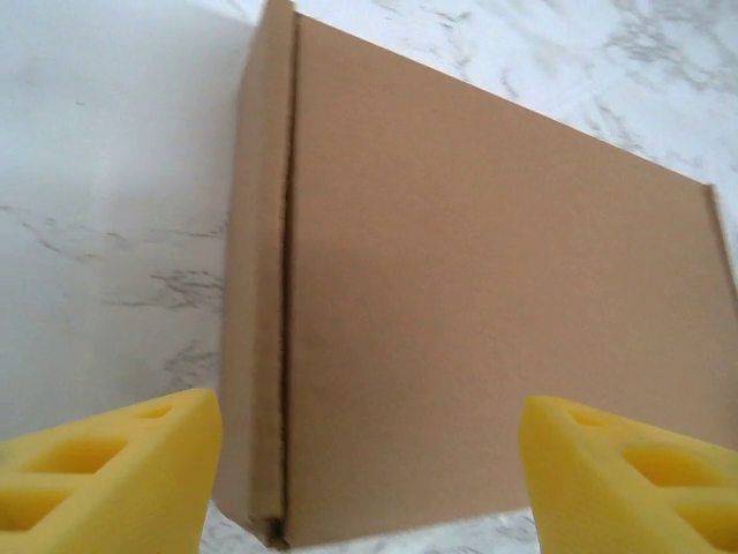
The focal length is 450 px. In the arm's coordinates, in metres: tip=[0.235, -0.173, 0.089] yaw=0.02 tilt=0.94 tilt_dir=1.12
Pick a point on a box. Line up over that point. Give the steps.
Box: at (446, 256)
Spot straight below the gripper: (311, 413)
Offset right in the image ≈ 0.048 m
Offset up in the image ≈ 0.053 m
Image right, in the arm's axes = (cos(yaw), sin(yaw)) = (cos(0.02), sin(0.02)) = (1.000, 0.020)
Image up, in the arm's axes = (-sin(yaw), cos(yaw)) = (-0.020, 1.000)
Move = offset right × image right + offset up × image up = 0.048 × (1.000, 0.020) + 0.053 × (-0.020, 1.000) = (0.047, 0.054) m
Goal = tip + move = (0.235, -0.173) + (0.047, 0.054) = (0.282, -0.119) m
Distance to move = √(0.047² + 0.054²) = 0.072 m
Lined up before moving (within 0.02 m)? 0.072 ≥ 0.02, so no
